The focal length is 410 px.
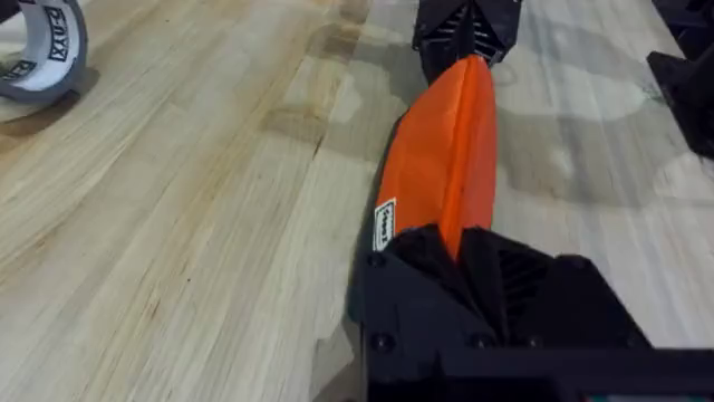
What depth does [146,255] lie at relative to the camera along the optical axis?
0.259 metres

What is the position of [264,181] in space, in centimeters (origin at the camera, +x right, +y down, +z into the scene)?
(-6.8, -1.8, 31.2)

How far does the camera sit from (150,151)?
0.311m

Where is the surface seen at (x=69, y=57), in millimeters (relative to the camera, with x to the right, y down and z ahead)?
(-219, -114, 313)

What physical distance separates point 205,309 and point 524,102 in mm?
379

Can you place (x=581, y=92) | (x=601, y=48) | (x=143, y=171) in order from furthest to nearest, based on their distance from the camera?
(x=601, y=48) > (x=581, y=92) > (x=143, y=171)

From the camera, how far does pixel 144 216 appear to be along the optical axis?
0.906 feet

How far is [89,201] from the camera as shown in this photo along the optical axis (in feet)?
0.905

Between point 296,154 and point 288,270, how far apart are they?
0.108 metres

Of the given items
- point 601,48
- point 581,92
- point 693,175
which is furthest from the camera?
point 601,48

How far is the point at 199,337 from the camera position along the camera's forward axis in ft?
0.766

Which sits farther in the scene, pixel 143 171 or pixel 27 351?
pixel 143 171

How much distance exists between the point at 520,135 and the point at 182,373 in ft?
1.158

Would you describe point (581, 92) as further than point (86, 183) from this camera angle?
Yes

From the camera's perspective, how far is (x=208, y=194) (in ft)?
0.968

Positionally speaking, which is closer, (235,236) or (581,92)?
(235,236)

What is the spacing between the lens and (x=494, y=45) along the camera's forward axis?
0.344 m

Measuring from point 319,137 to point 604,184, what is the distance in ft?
0.874

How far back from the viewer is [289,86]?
15.28 inches

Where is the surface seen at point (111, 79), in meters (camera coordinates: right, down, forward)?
(-0.211, -0.109, 0.353)

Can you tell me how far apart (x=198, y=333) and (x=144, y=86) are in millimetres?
233

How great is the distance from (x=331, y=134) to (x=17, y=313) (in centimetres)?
24.5

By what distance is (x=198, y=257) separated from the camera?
0.264 metres
